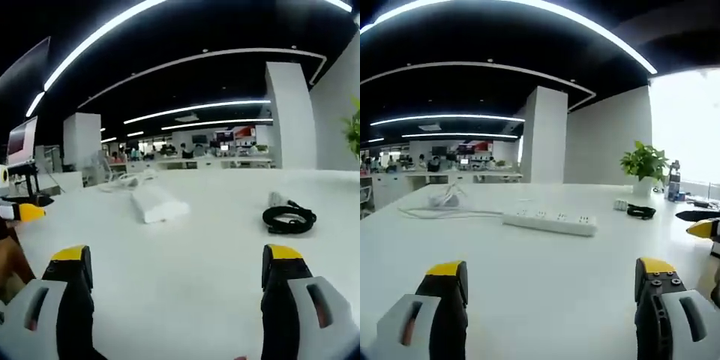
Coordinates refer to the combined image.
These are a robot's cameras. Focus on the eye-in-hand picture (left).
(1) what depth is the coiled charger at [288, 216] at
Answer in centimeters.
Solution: 25.4 centimeters
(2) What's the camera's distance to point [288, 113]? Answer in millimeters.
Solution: 2285 millimeters
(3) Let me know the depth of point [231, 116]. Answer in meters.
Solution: 4.995 meters
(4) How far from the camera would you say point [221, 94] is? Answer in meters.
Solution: 4.097 meters
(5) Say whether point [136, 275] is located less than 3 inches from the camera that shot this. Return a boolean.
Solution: false
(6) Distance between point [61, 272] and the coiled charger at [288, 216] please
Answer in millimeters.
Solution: 344 millimeters
